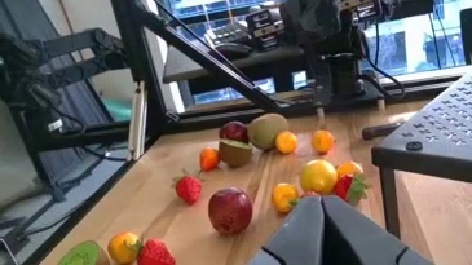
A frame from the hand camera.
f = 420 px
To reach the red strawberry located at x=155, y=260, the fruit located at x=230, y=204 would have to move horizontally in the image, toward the left.
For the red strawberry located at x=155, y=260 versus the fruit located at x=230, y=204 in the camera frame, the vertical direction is down.
